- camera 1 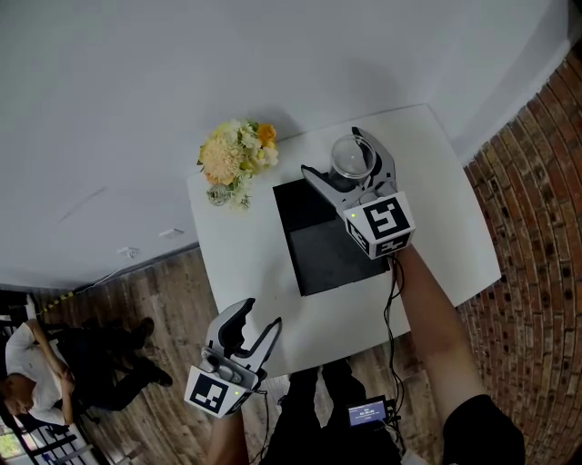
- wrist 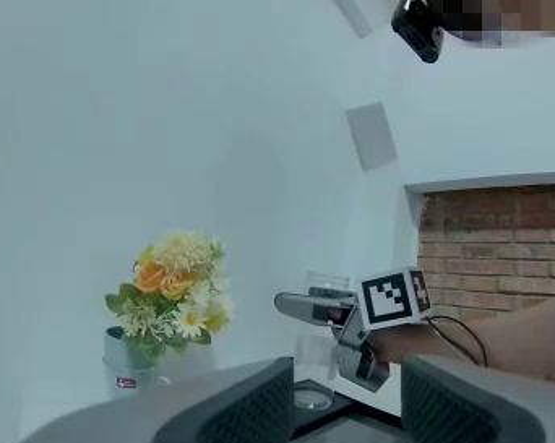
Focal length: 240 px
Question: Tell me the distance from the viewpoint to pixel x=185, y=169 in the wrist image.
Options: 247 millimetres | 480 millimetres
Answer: 480 millimetres

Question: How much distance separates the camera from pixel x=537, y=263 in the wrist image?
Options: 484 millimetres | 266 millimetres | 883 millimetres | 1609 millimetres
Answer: 484 millimetres

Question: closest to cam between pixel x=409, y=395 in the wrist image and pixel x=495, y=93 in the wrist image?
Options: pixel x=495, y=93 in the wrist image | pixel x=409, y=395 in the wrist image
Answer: pixel x=409, y=395 in the wrist image

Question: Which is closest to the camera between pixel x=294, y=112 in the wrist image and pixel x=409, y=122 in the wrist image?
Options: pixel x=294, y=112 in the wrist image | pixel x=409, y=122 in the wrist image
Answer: pixel x=294, y=112 in the wrist image

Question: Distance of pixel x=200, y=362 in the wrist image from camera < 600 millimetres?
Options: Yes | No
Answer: Yes

